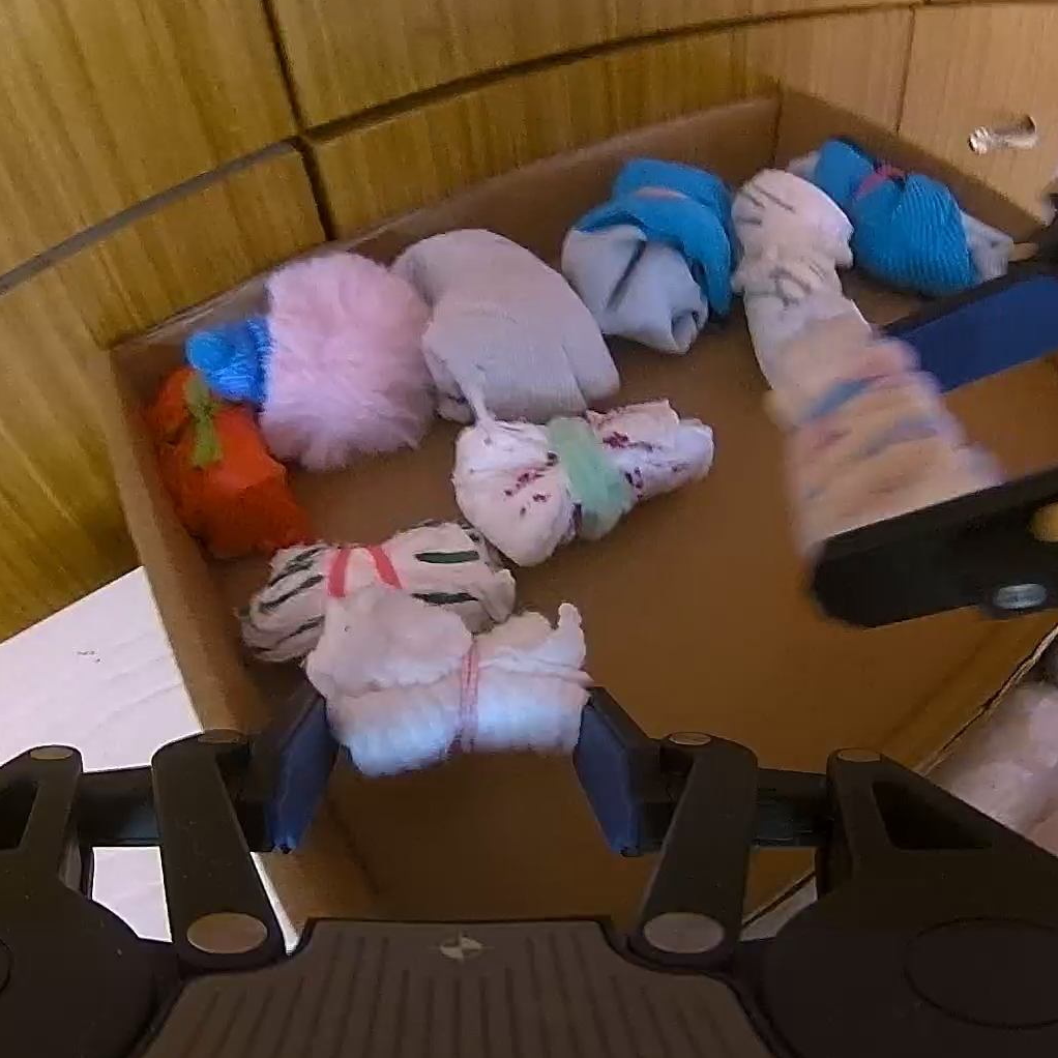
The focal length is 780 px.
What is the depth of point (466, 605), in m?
0.185
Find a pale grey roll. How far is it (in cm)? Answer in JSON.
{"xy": [510, 339], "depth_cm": 20.0}
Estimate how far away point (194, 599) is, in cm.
17.4
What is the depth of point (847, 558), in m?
0.108
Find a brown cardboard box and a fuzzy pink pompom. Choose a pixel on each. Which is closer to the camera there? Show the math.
Brown cardboard box: at (706, 628), depth: about 19.5 cm
Fuzzy pink pompom: at (349, 389), depth: about 21.5 cm
Comparison: 19.5 < 21.5
Answer: brown cardboard box
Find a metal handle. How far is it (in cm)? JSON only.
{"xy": [1022, 133], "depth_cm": 40.6}
